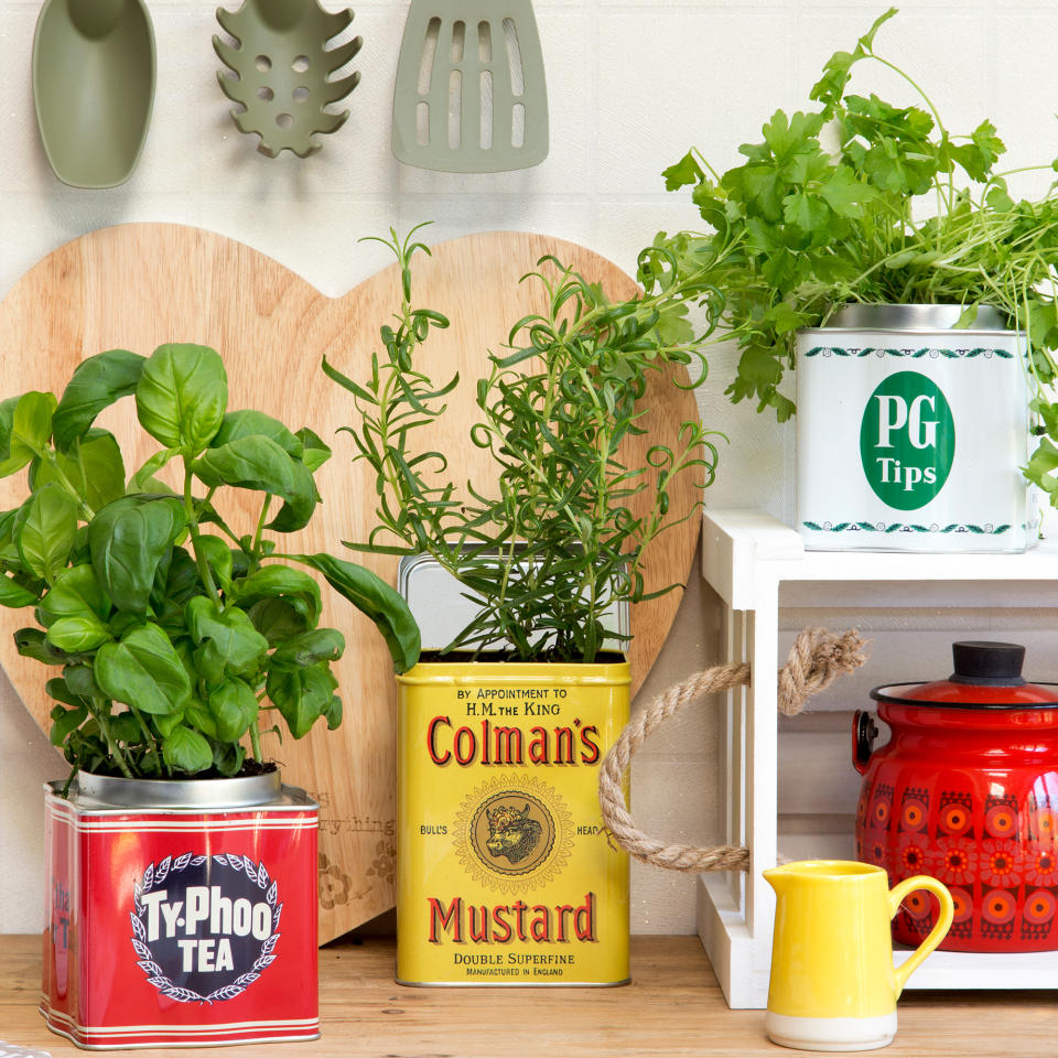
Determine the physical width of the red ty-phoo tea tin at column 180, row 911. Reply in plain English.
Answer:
The physical width of the red ty-phoo tea tin at column 180, row 911 comes out to 0.113 metres.
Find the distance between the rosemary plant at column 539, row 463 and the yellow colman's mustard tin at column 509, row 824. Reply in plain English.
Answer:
The actual distance between the rosemary plant at column 539, row 463 and the yellow colman's mustard tin at column 509, row 824 is close to 0.172 metres.
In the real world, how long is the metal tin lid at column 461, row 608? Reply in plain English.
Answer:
Taking its longest dimension, the metal tin lid at column 461, row 608 measures about 0.122 metres.
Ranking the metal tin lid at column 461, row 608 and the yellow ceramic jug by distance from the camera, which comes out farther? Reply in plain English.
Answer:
Of the metal tin lid at column 461, row 608 and the yellow ceramic jug, the one with the larger depth is the metal tin lid.
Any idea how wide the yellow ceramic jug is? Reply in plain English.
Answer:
The physical width of the yellow ceramic jug comes out to 0.082 metres.
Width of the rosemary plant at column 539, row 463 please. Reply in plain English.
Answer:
In reality, the rosemary plant at column 539, row 463 is 0.183 metres wide.
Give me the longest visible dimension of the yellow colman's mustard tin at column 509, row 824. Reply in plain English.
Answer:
At full length, the yellow colman's mustard tin at column 509, row 824 measures close to 0.152 metres.
